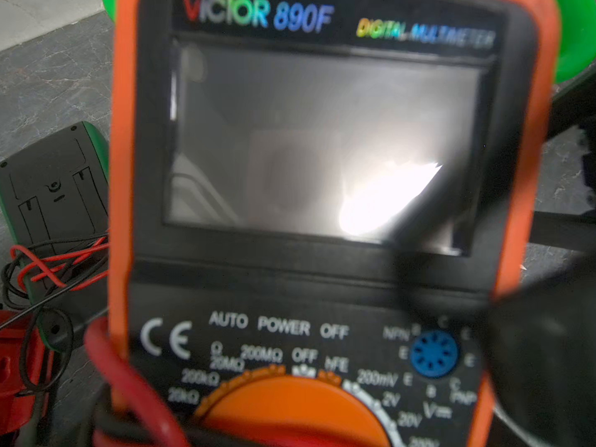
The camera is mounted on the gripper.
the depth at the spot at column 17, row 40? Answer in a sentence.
It's about 12.9 inches away.
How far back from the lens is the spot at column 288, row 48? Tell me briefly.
Roughly 2.1 inches.
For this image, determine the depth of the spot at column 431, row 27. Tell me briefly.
Maybe 2.0 inches.
